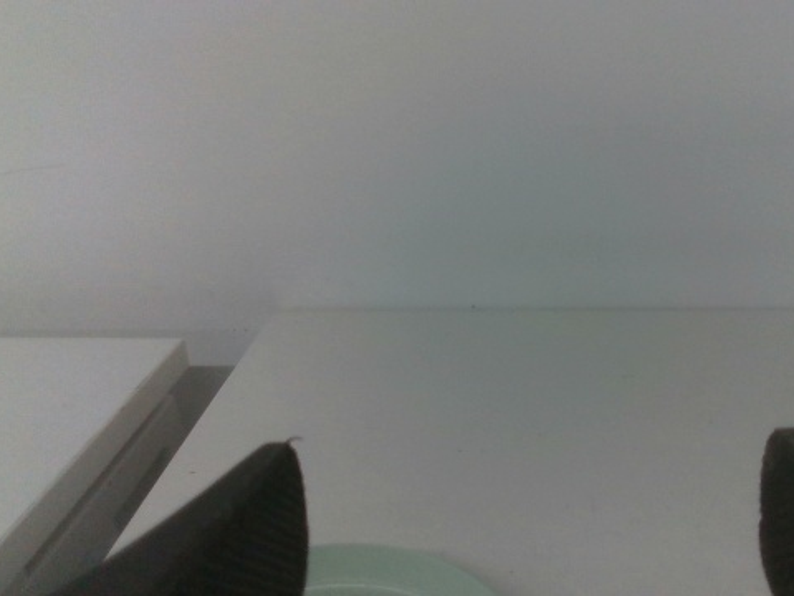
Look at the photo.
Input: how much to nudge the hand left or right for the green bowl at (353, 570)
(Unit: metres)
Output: 0.080 m to the left.
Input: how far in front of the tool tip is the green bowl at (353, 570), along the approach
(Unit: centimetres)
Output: About 19.8 cm along the axis.
